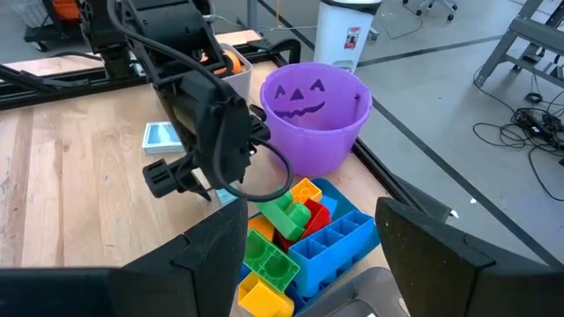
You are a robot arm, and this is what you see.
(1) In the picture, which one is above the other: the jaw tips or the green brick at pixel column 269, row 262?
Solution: The jaw tips.
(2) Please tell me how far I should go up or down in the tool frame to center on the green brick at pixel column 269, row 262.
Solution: 14.3 cm down.
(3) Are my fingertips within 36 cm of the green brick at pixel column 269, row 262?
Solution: Yes.
